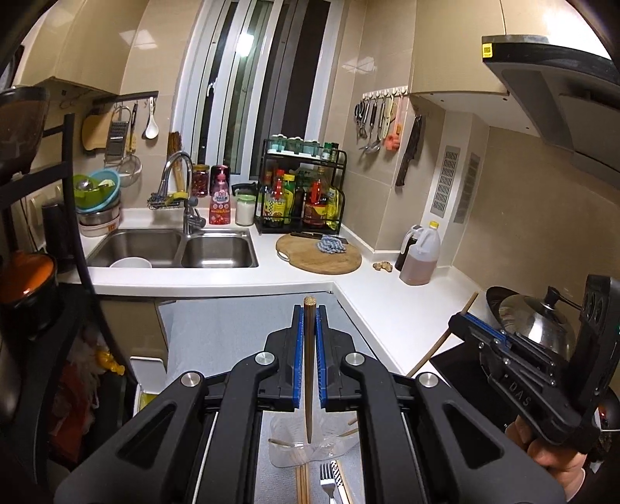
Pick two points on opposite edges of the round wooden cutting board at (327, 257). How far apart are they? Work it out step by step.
Real span ≈ 33.2 cm
Opposite edges: (276, 249), (361, 263)
Span in the image = √((361 - 276)² + (263 - 249)²) = 86 px
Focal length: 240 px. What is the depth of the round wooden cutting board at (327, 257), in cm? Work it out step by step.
Depth = focal length · real span / span in the image = 240 · 33.2 / 86 = 92.7 cm
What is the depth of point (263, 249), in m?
0.922
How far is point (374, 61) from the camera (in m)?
0.829
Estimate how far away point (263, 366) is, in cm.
7.3
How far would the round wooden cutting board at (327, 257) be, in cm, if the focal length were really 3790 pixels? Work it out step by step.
Depth = focal length · real span / span in the image = 3790 · 33.2 / 86 = 1463.1 cm
